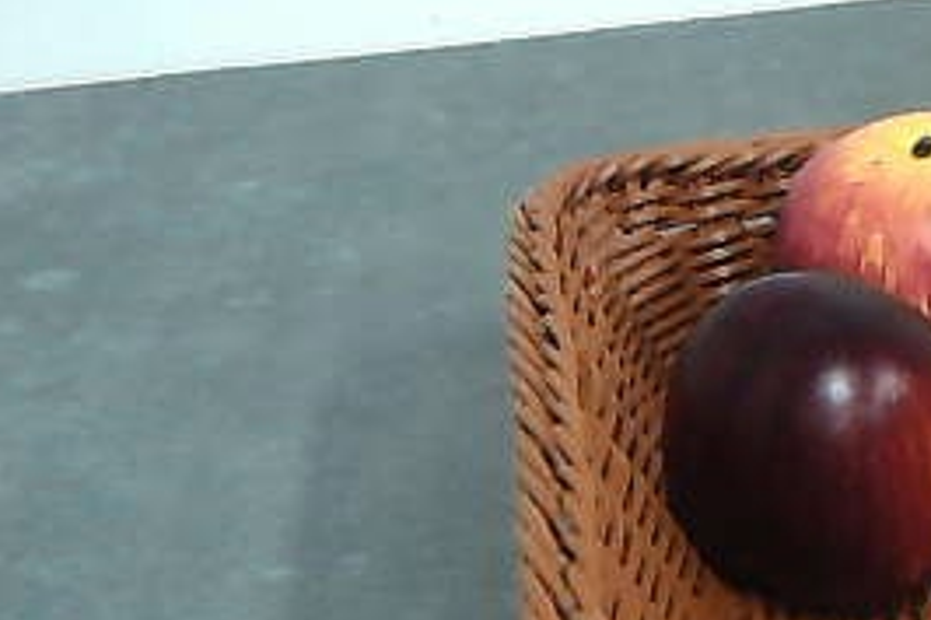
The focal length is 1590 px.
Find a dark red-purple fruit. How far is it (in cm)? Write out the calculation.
Location: (820, 422)
Opposite edges: (773, 596), (876, 287)
Span in pixels = √((876 − 773)² + (596 − 287)²) = 326 px
Actual span ≈ 6.5 cm
Depth = focal length × actual span / span in pixels = 1590 × 6.5 / 326 = 31.7 cm
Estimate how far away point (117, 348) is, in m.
0.479
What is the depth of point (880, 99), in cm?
61.1
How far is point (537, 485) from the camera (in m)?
0.280
